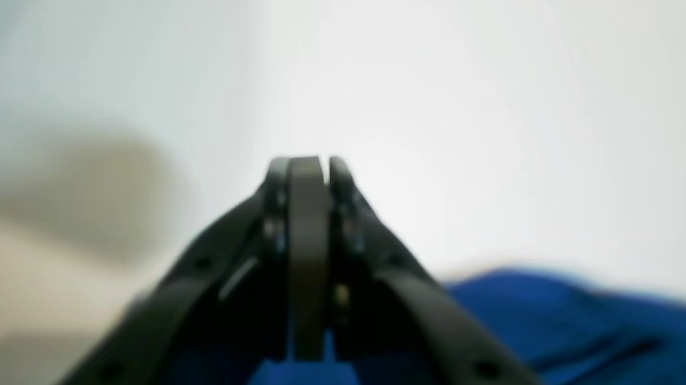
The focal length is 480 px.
The distance of the surface at (107, 202) from the surface at (476, 212) is about 13 centimetres.
The image puts the surface at (191, 270) at a depth of 8 centimetres.
Of the surface at (80, 316) and the surface at (476, 212), the one in front from the camera's view is the surface at (80, 316).
The surface at (343, 222) sits 10 centimetres from the camera.
The surface at (554, 246) sits 18 centimetres from the camera.
